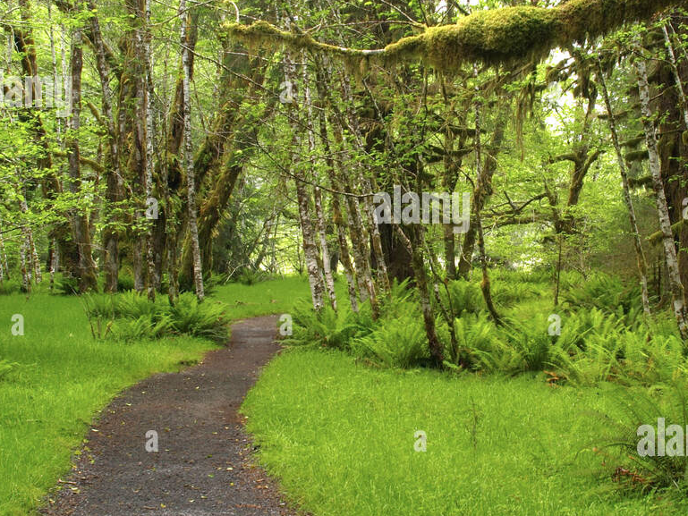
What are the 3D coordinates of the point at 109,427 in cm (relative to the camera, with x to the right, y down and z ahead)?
(-289, 211, 871)

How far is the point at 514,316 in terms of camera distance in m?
12.6

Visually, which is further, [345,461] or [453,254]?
[453,254]

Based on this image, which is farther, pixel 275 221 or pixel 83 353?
pixel 275 221

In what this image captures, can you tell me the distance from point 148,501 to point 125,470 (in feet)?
3.27

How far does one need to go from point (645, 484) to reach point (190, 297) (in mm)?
12443

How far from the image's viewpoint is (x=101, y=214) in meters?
18.9

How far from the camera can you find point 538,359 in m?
10.3

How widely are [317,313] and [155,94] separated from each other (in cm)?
682

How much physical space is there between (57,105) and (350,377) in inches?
422

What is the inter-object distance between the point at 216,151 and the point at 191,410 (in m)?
11.6

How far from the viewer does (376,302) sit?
523 inches

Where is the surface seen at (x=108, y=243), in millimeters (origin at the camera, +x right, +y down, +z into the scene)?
(-5961, -374, 17828)

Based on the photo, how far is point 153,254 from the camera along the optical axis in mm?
17272

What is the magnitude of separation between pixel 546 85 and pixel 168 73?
630 inches

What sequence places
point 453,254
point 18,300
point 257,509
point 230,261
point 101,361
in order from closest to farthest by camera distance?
point 257,509, point 101,361, point 453,254, point 18,300, point 230,261

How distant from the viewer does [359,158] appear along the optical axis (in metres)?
11.0

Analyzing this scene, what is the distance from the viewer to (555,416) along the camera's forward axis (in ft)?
24.6

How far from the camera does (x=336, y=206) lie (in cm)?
1550

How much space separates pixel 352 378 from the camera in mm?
10355

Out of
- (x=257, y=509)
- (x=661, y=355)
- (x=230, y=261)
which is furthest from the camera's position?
(x=230, y=261)

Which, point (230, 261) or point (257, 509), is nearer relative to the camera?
point (257, 509)

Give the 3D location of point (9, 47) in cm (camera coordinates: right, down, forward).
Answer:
(-914, -581, 1944)
